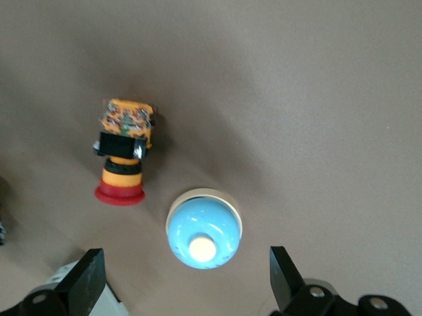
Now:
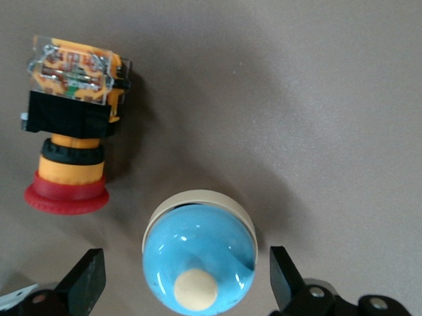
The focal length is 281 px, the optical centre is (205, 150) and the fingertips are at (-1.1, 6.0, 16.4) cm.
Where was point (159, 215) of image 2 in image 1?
[177, 206]
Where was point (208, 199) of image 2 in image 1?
[208, 194]
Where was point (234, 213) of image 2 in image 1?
[226, 203]
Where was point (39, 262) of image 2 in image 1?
[94, 240]
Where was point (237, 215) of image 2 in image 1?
[227, 204]
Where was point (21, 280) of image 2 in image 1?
[80, 253]
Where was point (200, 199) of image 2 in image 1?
[203, 194]
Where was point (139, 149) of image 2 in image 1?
[163, 163]
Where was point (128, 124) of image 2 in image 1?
[156, 148]
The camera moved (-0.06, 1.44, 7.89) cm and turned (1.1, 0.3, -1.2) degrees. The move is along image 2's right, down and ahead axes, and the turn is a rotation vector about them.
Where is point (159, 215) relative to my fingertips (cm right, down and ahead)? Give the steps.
In image 1: (177, 206)
Lens distortion: small
With the camera's turn undone = (177, 206) rotated by (-1.1, -0.3, 1.2) degrees = (174, 211)
Disparity in x = 174 - 159 = 15 px
Pixels from centre = 174 - 205 = -31 px
Depth = (focal length · move right - pixels from centre · move ahead) / disparity = (281 · (-0.06) - (-31) · 7.89) / 15 = (-16.86 - (-244.59)) / 15 = 227.73 / 15 = 15.2 cm
Right of the camera = (x - centre x) · depth / focal length = (159 - 205) · 15.2 / 281 = -2.5 cm
Down from the camera = (y - centre y) · depth / focal length = (215 - 150) · 15.2 / 281 = 3.5 cm
Offset = (right, down, depth) - fingertips = (-2.5, 3.5, 15.2) - (-1.1, 6.0, 16.4) = (-1.4, -2.5, -1.2) cm
Would the fingertips close on that exact spot? no
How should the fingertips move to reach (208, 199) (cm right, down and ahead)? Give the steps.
In image 1: (208, 194)
Lens distortion: small
With the camera's turn undone = (208, 194) rotated by (-1.1, -0.3, 1.2) degrees = (206, 200)
Disparity in x = 206 - 208 = -2 px, too small to triangulate
Estimated depth ≈ 14.9 cm
Right of the camera = (x - centre x) · depth / focal length = (208 - 205) · 14.9 / 281 = 0.2 cm
Down from the camera = (y - centre y) · depth / focal length = (199 - 150) · 14.9 / 281 = 2.6 cm
Offset = (right, down, depth) - fingertips = (0.2, 2.6, 14.9) - (-1.1, 6.0, 16.4) = (1.3, -3.4, -1.5) cm
Would the fingertips close on that exact spot? no
